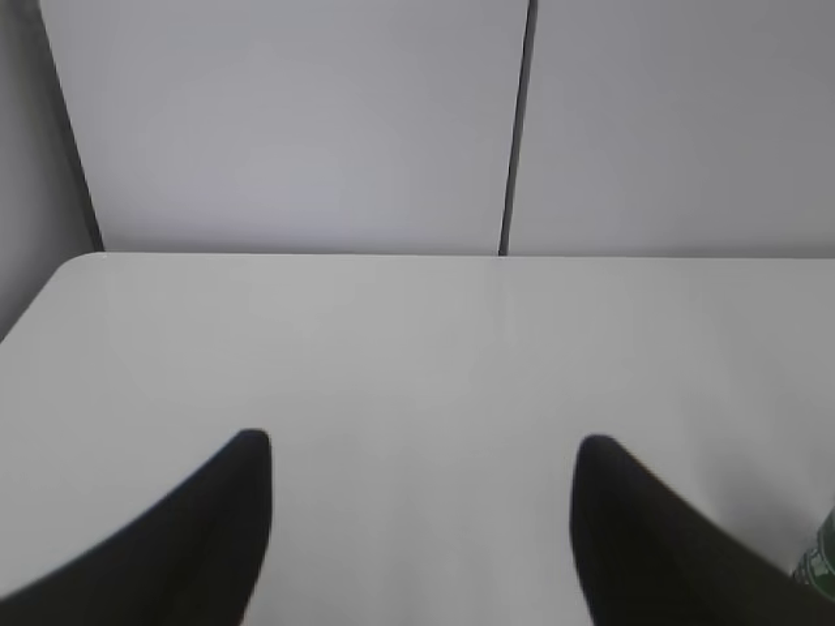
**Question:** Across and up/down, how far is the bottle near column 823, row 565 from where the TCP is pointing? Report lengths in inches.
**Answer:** 6.8 in to the right; 5.4 in down

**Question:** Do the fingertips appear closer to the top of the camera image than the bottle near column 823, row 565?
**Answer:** yes

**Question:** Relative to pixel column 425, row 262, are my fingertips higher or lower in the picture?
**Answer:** lower

